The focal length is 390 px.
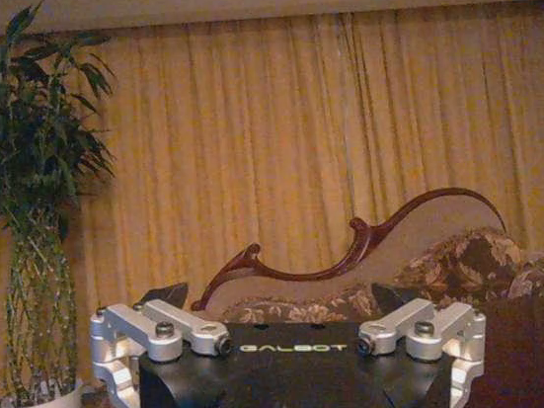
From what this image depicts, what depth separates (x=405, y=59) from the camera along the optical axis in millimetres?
2669

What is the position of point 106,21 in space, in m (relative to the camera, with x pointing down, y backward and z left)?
(-1.117, -2.313, 1.013)

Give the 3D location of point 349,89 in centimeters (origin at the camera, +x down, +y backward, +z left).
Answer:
(-77.2, -261.2, -51.7)

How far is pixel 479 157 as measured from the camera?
268.4 cm

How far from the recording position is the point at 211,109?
2512 mm

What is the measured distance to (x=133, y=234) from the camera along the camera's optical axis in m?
2.449

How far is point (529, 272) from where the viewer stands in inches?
64.02

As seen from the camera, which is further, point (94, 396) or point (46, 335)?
point (94, 396)

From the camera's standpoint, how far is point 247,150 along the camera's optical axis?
2.526 meters

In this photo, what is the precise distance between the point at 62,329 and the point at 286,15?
7.396 ft

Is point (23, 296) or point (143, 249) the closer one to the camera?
point (23, 296)

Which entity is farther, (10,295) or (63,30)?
(63,30)

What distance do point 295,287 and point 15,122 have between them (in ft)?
4.902

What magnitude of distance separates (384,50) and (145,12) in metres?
1.577

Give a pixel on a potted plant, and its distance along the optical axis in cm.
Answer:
(33,213), 175.7 cm

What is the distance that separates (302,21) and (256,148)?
0.926 meters

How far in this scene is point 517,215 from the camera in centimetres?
269.5

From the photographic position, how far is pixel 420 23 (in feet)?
8.833
